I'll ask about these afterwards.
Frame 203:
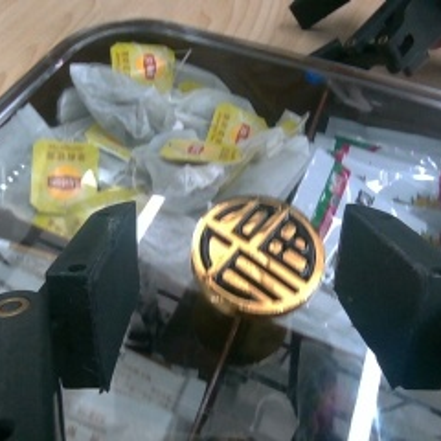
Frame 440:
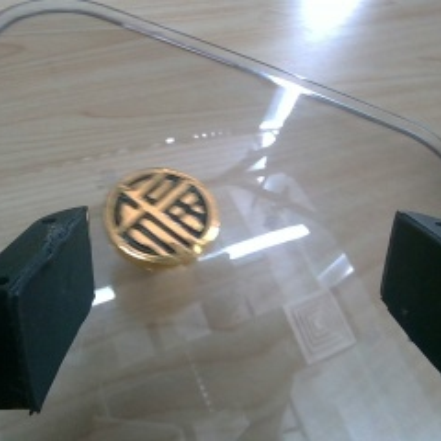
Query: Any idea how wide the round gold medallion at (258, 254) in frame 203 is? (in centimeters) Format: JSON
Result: {"estimate_cm": 3.2}
